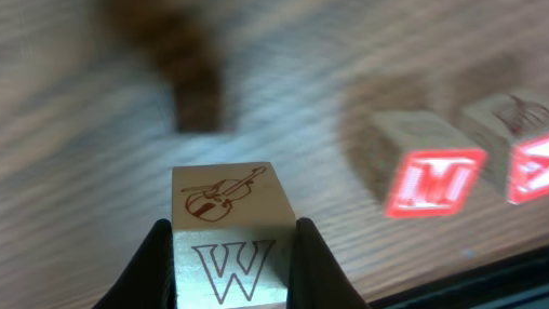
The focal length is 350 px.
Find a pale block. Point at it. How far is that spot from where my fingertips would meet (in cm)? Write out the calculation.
Where the fingertips would meet: pixel (223, 239), depth ≈ 9.5 cm
Pale block: pixel (426, 161), depth ≈ 12.0 cm
Forward = object depth − fingertip depth = 12.0 − 9.5 = 2.5 cm
Right of the fingertips ≈ 7.0 cm
Down from the fingertips ≈ -1.8 cm
Total distance = √(forward² + right² + down²) = √(2.5² + 7.0² + (-1.8)²) = 7.6 cm
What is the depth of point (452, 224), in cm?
18.3
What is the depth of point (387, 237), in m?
0.181
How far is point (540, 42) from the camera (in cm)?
13.7
